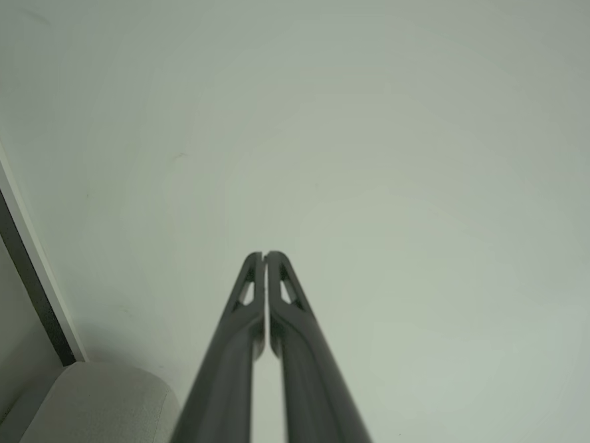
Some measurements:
### Does pixel <400, 52> lie farther from the camera than pixel <76, 341>?
no

### What is the range offset of pixel <407, 138> behind pixel <137, 27>?
around 11.7 cm

### What depth would a depth sensor at the camera report for pixel <350, 34>?
around 48.4 cm

### What depth would a depth sensor at the camera report for pixel <292, 234>?
around 63.3 cm

### Where along the depth axis is pixel <497, 298>, counting from the camera?
around 74.0 cm

